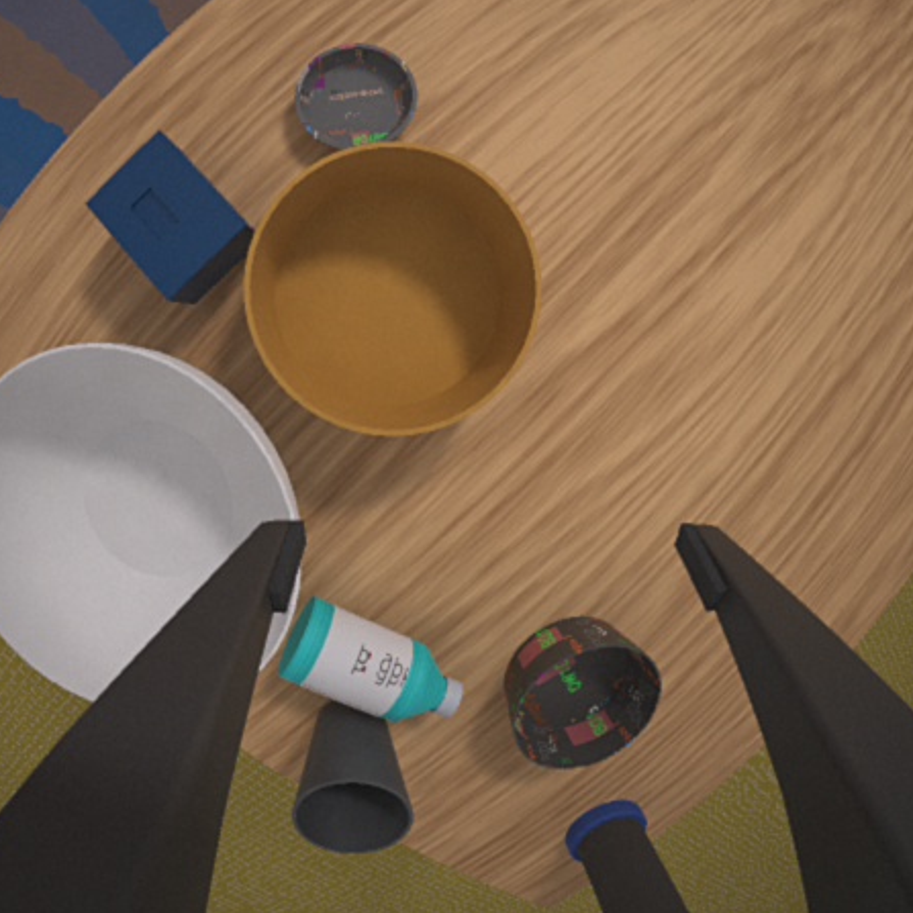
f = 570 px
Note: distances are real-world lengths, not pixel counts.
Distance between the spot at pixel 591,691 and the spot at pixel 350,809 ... 226 millimetres
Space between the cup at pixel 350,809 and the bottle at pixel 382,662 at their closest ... 13 millimetres
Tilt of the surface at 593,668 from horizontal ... 0 degrees
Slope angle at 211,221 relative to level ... 0 degrees
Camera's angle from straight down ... 16 degrees
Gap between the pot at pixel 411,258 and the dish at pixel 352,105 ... 15 millimetres
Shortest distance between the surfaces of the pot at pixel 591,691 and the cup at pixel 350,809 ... 89 millimetres
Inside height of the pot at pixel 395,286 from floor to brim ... 70 millimetres
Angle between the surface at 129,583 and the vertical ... 55 degrees
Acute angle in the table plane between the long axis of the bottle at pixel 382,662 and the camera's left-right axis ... 30 degrees
